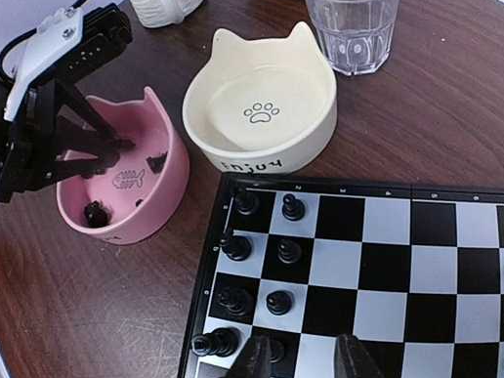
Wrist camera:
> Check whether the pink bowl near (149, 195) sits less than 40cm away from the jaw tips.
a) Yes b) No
a
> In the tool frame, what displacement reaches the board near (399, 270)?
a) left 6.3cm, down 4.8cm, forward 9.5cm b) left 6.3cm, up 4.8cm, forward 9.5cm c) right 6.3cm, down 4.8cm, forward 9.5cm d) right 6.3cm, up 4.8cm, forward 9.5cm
c
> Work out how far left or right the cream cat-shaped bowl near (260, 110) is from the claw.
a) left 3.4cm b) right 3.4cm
a
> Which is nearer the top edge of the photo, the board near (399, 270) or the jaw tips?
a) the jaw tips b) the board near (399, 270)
b
